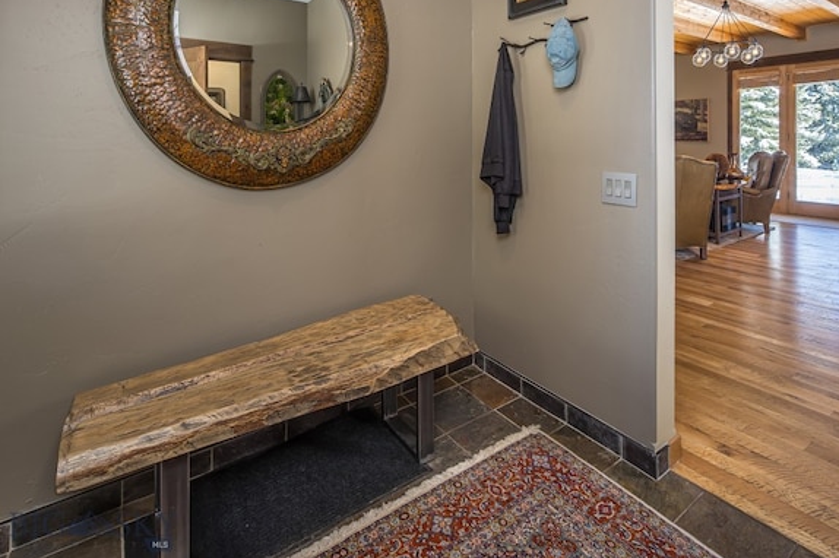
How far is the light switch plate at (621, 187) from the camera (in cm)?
195.0
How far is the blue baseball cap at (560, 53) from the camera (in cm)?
206.6
